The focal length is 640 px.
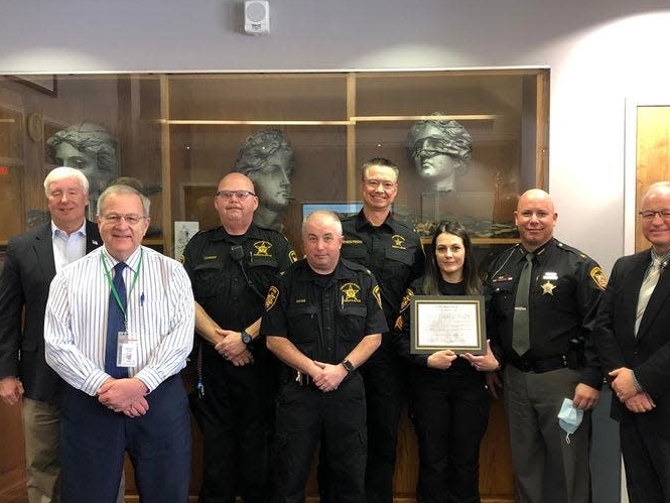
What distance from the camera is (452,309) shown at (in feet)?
10.1

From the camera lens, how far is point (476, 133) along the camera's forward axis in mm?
3717

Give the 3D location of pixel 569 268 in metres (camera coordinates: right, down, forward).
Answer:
(1.14, 0.08, 3.09)

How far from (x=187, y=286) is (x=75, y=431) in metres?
0.73

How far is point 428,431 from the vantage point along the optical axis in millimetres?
3182

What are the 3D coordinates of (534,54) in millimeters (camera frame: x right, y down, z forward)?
(1123, -1106, 3600)

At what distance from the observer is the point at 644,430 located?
8.79ft

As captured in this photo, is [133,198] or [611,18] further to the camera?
[611,18]

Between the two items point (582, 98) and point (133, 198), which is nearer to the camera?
point (133, 198)

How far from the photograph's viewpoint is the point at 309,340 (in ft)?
9.70

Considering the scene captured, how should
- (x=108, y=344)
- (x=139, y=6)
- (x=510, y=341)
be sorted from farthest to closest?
(x=139, y=6) → (x=510, y=341) → (x=108, y=344)

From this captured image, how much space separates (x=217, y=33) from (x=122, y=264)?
5.45 ft

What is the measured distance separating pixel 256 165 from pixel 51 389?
5.34ft

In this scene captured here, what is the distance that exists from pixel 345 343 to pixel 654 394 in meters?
1.32

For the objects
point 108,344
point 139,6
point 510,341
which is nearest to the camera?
point 108,344

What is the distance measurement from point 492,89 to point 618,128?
2.39 ft

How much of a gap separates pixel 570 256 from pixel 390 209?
1.04 metres

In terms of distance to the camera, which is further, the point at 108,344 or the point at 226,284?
the point at 226,284

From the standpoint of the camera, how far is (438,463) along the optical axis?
3.19 m

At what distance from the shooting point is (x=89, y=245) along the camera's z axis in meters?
3.04

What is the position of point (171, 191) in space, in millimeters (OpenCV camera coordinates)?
(-964, -357, 3794)

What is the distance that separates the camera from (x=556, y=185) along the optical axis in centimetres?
359

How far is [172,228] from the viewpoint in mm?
3783
